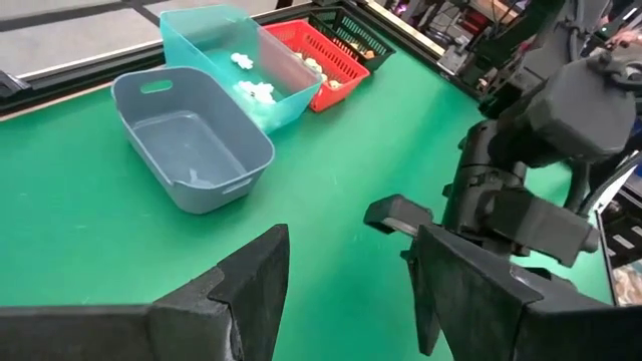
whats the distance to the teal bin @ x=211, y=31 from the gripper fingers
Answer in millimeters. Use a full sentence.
The distance from the fingertips to the teal bin @ x=211, y=31 is 448 millimeters.

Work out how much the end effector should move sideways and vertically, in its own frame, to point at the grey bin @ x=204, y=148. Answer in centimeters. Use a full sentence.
The in-plane displacement from the gripper axis to the grey bin @ x=204, y=148 amounts to 14.7 centimeters to the left and 3.3 centimeters down.

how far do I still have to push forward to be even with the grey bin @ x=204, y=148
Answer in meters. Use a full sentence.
The along-axis distance from the fingertips to the grey bin @ x=204, y=148 works out to 0.261 meters.

